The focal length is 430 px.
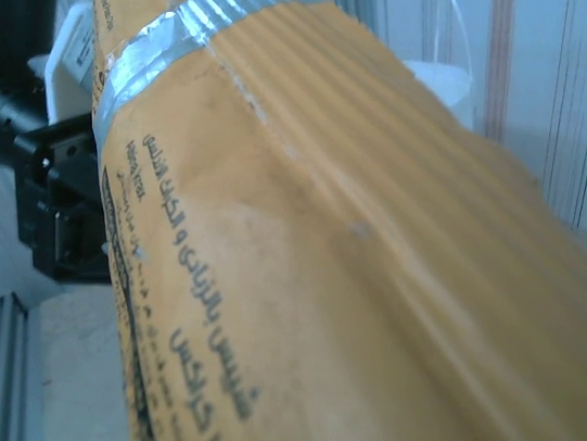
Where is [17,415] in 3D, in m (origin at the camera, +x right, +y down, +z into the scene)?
(-0.314, 0.222, 0.477)

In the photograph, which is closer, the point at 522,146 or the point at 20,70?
the point at 20,70

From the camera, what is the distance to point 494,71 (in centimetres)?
62.4

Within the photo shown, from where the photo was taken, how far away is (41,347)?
1.869ft

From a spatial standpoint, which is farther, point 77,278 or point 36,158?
point 77,278

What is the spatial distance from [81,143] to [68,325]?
19.67 inches

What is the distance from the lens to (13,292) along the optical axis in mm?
701

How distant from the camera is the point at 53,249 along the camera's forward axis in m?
0.192

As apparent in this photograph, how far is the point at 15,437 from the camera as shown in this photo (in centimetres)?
45.3

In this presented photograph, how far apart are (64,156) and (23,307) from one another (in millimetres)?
603

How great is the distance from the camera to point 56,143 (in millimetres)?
186

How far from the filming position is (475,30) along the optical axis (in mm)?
622

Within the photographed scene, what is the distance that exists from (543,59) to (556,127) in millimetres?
92

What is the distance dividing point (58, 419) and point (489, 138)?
696 mm

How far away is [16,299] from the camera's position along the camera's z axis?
2.271ft

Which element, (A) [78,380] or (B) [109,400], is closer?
(B) [109,400]

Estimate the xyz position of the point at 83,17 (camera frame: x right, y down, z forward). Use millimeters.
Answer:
(-85, -82, 164)
